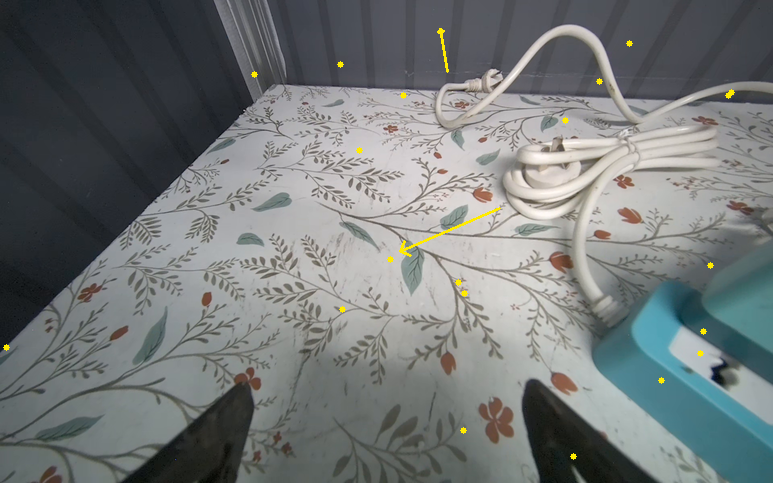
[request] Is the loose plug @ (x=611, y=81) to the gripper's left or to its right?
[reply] right
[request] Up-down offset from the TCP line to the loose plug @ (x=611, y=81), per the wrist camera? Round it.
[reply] up by 10 cm
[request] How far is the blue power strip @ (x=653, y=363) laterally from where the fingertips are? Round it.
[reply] right by 12 cm
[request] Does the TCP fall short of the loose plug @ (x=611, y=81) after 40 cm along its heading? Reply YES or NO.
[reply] NO
